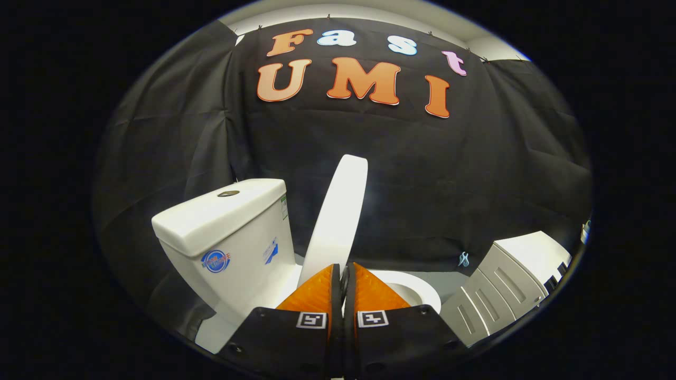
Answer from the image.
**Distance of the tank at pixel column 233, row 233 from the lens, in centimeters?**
23.8cm

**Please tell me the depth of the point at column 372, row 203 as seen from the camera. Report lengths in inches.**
40.9in

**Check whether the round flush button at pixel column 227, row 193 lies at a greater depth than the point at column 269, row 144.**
Nope

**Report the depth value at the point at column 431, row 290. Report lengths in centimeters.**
43.1cm

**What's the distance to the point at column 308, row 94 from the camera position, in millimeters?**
841mm

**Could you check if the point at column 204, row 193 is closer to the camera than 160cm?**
Yep

